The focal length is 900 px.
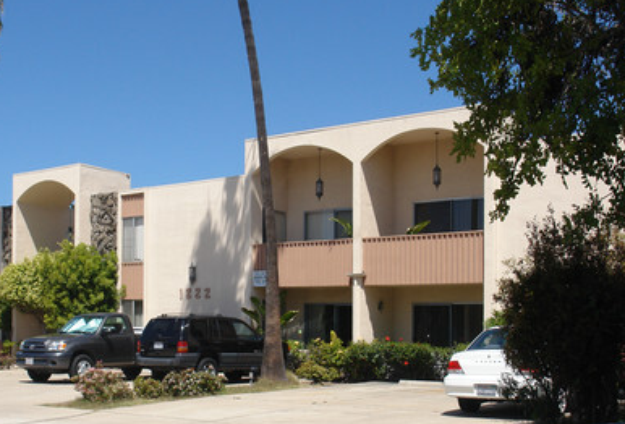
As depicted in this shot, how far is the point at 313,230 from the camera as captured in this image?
28.0 metres

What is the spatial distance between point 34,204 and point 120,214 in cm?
511

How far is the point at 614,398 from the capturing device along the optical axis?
10.2 m

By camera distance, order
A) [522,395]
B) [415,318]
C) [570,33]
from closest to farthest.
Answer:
[570,33] < [522,395] < [415,318]

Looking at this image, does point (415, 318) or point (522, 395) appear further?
point (415, 318)

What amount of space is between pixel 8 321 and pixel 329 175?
1413 centimetres

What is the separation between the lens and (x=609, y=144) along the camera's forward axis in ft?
27.7

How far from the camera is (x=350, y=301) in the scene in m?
26.8

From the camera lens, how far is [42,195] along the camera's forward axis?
1329 inches

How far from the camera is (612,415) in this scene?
402 inches

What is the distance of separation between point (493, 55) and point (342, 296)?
18822mm

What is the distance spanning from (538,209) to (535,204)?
15 cm

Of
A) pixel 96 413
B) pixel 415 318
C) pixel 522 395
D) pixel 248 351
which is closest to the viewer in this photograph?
pixel 522 395

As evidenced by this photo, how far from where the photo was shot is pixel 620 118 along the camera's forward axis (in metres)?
8.44

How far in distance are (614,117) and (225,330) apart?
1418 centimetres

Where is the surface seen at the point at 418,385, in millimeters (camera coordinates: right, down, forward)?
(2481, 4093, 21193)

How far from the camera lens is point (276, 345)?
2016 cm

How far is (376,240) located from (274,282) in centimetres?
525

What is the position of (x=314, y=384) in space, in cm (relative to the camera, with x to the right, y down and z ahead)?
(6, 413, 2138)

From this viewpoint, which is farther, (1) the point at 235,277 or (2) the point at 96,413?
(1) the point at 235,277

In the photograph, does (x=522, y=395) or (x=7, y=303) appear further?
(x=7, y=303)

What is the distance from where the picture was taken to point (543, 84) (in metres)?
8.48

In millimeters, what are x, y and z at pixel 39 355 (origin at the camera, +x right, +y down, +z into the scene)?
(-6671, 3503, 21351)
